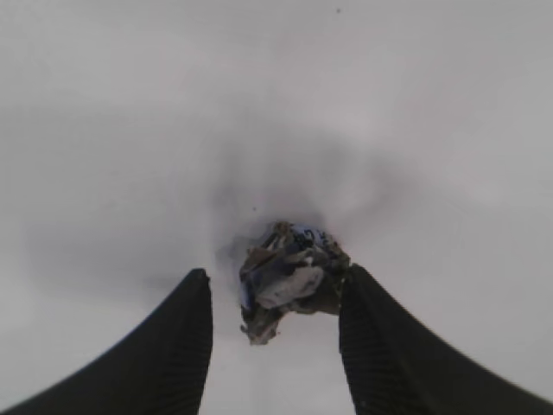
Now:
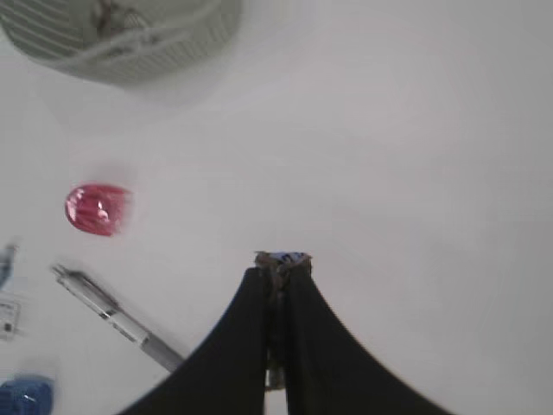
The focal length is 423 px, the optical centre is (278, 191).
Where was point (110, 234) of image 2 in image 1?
out of view
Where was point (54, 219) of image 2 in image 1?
out of view
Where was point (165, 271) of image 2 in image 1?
out of view
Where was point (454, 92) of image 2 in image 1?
out of view
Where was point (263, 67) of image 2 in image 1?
out of view
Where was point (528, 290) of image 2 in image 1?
out of view
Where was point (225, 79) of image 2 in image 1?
out of view
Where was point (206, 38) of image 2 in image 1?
out of view
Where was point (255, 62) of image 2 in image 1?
out of view
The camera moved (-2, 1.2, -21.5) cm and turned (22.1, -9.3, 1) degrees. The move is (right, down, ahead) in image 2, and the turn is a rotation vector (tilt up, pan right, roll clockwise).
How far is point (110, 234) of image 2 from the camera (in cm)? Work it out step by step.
Same point in image 1: out of view, so can't triangulate
Depth by eye ≈ 33.4 cm
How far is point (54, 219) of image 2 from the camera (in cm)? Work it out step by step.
Same point in image 1: out of view, so can't triangulate
Depth by eye ≈ 34.4 cm
